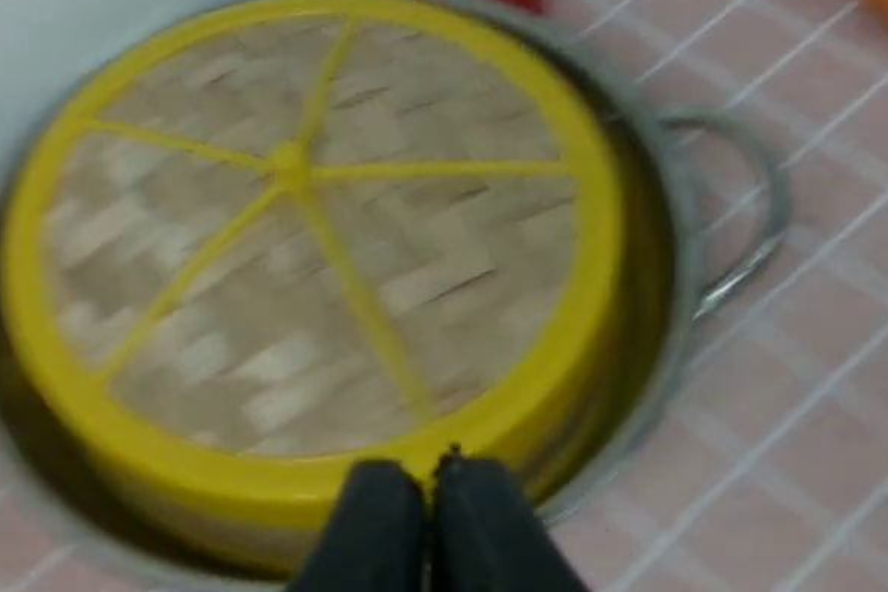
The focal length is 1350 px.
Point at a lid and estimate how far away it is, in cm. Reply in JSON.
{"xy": [311, 235], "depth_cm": 43.8}
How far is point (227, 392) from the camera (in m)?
0.428
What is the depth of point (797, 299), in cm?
51.6
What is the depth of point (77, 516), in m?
0.444
